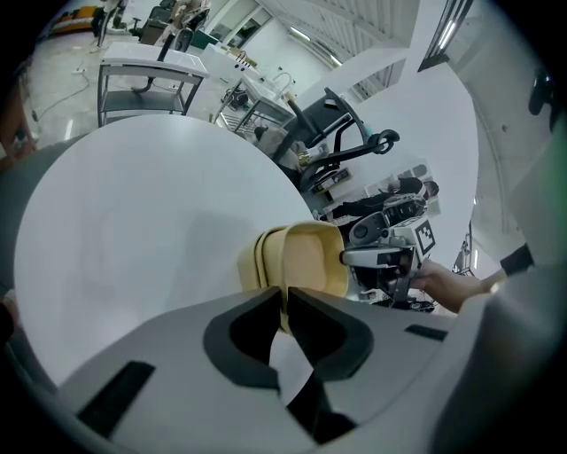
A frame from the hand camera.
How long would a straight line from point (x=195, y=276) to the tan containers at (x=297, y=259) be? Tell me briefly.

I get 12.8 cm.

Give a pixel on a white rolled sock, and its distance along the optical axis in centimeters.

There isn't a white rolled sock in this view.

